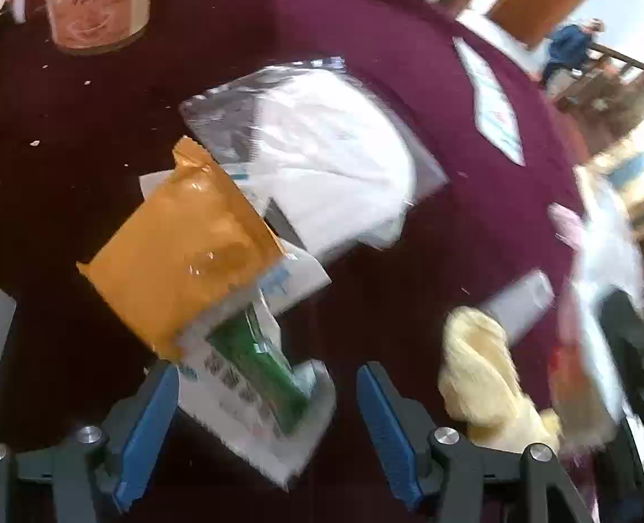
> Can you tell how far the point at <526, 365> is from the camera?
9.3 in
> Can you tell how far the orange packet located at <183, 253> is from the camera?
4.8 in
> Can you tell how far the point at <529, 122> is from the camera?
16.4 in
> Can you tell how far the point at <368, 315> is from the camera?
7.4 in
> Can you tell how far the point at <32, 73> is from the camera?
5.9 in
> Can you tell how far the point at <119, 388> is from the camera?
4.9 in
